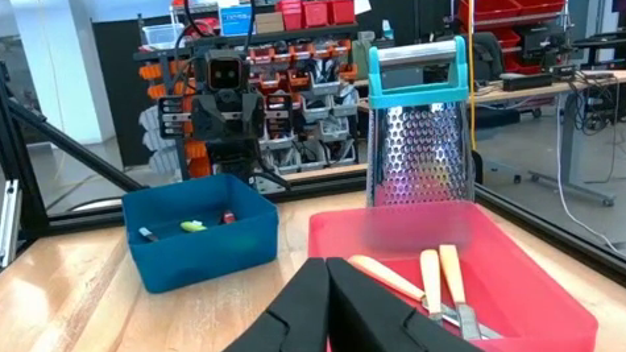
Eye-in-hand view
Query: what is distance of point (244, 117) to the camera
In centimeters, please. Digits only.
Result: 55.8
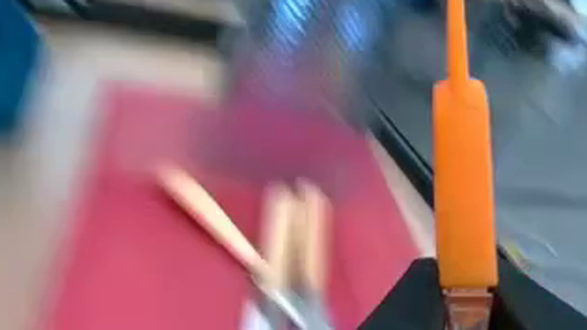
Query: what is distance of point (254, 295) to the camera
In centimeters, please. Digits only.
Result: 37.7
